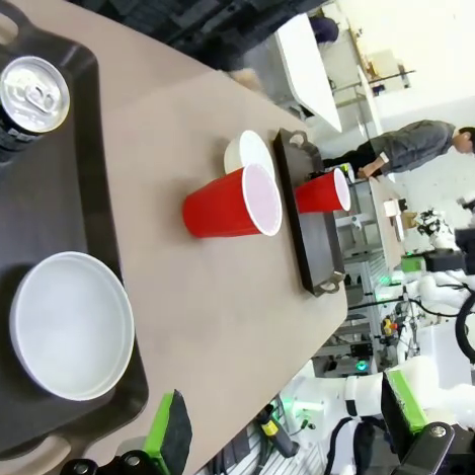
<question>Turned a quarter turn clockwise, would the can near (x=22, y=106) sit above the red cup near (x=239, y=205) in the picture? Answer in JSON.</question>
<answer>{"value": "yes"}</answer>
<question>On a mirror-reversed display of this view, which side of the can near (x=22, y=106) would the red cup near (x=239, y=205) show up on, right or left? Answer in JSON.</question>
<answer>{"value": "left"}</answer>
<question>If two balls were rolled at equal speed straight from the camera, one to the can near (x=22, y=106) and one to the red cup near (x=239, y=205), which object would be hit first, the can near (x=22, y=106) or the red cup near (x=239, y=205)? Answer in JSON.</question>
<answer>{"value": "the can"}</answer>
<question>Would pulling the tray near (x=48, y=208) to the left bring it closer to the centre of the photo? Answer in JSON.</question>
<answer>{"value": "no"}</answer>
